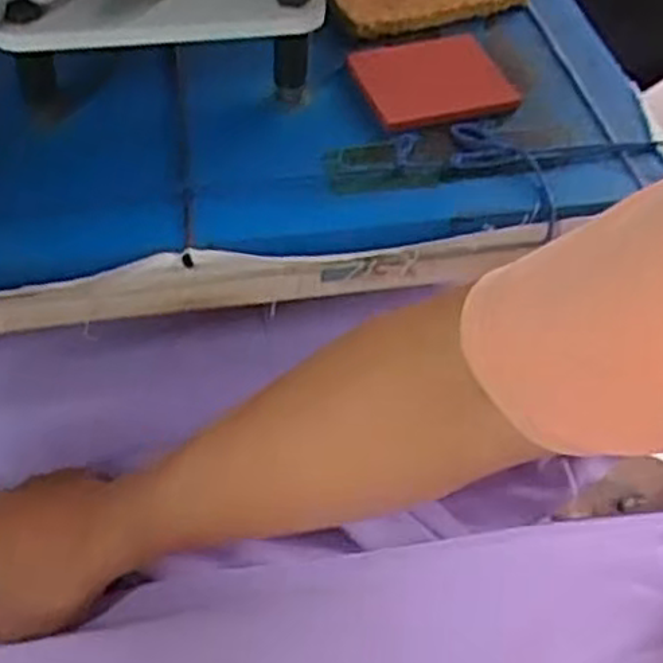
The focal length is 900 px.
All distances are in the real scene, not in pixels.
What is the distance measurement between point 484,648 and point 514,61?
380 millimetres

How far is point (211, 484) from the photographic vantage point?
0.426m

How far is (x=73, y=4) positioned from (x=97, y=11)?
0.013m

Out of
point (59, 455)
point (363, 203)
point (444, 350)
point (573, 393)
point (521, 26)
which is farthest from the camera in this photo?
point (521, 26)

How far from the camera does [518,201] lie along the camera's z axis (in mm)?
516

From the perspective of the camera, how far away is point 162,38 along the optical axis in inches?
19.69

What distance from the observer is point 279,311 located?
53.8 centimetres

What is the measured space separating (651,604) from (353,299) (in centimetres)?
23.6

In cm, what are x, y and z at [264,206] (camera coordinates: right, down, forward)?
(-3.7, -7.0, 50.0)

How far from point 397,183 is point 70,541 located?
0.863 feet

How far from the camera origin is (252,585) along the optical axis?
1.660ft

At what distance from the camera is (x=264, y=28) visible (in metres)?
0.508

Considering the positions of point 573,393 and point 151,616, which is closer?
point 573,393

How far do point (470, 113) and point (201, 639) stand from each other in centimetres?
34.5

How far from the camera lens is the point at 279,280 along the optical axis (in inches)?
20.04

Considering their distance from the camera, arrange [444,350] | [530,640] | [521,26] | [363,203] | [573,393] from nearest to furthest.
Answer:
[573,393], [444,350], [530,640], [363,203], [521,26]

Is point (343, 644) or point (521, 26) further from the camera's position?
point (521, 26)

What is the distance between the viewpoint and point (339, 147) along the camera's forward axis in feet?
1.756

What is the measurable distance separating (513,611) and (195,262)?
24.9cm

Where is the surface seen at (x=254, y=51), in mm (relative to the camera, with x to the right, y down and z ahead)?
(-46, -167, 534)

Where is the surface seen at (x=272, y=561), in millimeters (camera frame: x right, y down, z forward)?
(-35, 136, 532)

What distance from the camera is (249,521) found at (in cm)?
44.8

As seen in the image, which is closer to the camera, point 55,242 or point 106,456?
point 55,242
